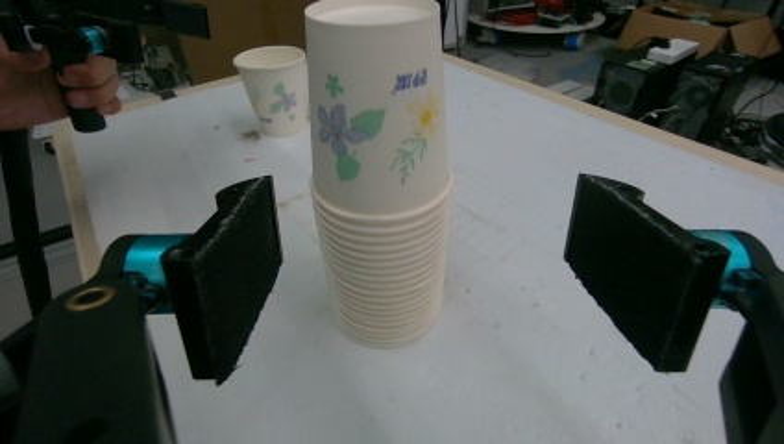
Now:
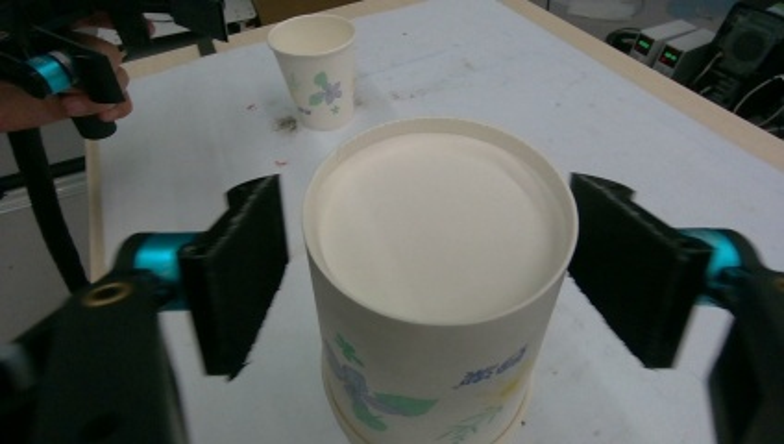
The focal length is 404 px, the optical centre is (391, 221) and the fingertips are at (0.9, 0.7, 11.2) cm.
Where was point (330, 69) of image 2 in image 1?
[286, 80]
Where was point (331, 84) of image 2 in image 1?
[288, 93]
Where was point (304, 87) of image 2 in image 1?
[265, 97]
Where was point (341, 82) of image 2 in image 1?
[295, 92]
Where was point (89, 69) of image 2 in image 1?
[121, 37]
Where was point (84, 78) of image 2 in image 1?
[114, 45]
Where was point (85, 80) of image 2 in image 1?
[115, 47]
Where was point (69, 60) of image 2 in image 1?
[105, 31]
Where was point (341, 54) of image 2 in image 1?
[295, 68]
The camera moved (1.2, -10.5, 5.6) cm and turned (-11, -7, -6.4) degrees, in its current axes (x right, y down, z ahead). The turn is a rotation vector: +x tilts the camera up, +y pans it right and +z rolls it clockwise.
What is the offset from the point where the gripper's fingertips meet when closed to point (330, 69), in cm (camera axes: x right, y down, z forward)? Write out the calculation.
Match in image 1: (286, 80)
Lens distortion: small
Corrected for the turn = (286, 80) rotated by (11, 7, 6.4) degrees = (352, -19)
Parallax in y = -19 - 69 = -88 px
Pixels from centre = -19 - 221 = -240 px
Depth = (focal length × move down - pixels from centre × move ahead) / parallax = (404 × (-10.5) - (-240) × 5.6) / (-88) = (-4242 - (-1344)) / (-88) = -2898 / (-88) = 32.9 cm
Right of the camera = (x - centre x) × depth / focal length = (330 - 391) × 32.9 / 404 = -5.0 cm
Down from the camera = (y - centre y) × depth / focal length = (69 - 221) × 32.9 / 404 = -12.4 cm
Offset = (right, down, depth) - fingertips = (-5.0, -12.4, 32.9) - (0.9, 0.7, 11.2) = (-5.9, -13.1, 21.7) cm
If I closed now, would that point be between the fingertips? no
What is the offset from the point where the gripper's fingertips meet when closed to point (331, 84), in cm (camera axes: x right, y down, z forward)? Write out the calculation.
Match in image 1: (288, 93)
Lens distortion: small
Corrected for the turn = (288, 93) rotated by (11, 7, 6.4) degrees = (353, -4)
Parallax in y = -4 - 84 = -88 px
Pixels from centre = -4 - 221 = -225 px
Depth = (focal length × move down - pixels from centre × move ahead) / parallax = (404 × (-10.5) - (-225) × 5.6) / (-88) = (-4242 - (-1260)) / (-88) = -2982 / (-88) = 33.9 cm
Right of the camera = (x - centre x) × depth / focal length = (331 - 391) × 33.9 / 404 = -5.0 cm
Down from the camera = (y - centre y) × depth / focal length = (84 - 221) × 33.9 / 404 = -11.5 cm
Offset = (right, down, depth) - fingertips = (-5.0, -11.5, 33.9) - (0.9, 0.7, 11.2) = (-5.9, -12.2, 22.7) cm
If I closed now, would that point be between the fingertips? no
